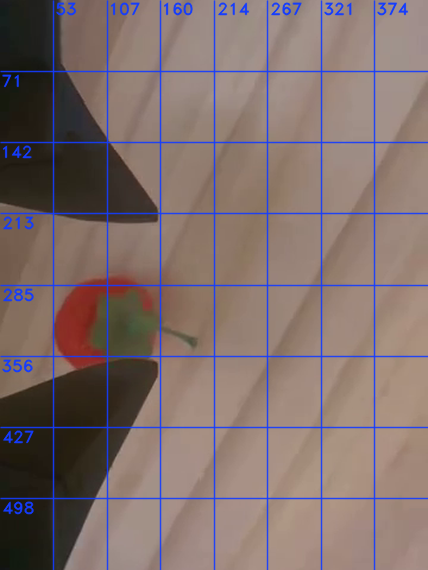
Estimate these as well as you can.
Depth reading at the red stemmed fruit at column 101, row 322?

5.4 inches.

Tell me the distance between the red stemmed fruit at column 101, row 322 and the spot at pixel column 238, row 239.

2.4 inches.

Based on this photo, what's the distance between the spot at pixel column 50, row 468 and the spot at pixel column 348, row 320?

4.7 inches.

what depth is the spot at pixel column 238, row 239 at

6.1 inches.

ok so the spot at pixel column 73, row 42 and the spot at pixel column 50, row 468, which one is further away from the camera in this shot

The spot at pixel column 73, row 42.

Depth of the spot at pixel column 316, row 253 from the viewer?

5.9 inches.

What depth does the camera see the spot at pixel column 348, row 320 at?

6.0 inches.

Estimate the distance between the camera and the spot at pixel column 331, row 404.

6.2 inches.

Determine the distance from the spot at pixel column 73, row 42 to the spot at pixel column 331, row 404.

7.3 inches.

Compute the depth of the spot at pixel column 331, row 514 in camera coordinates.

6.5 inches.

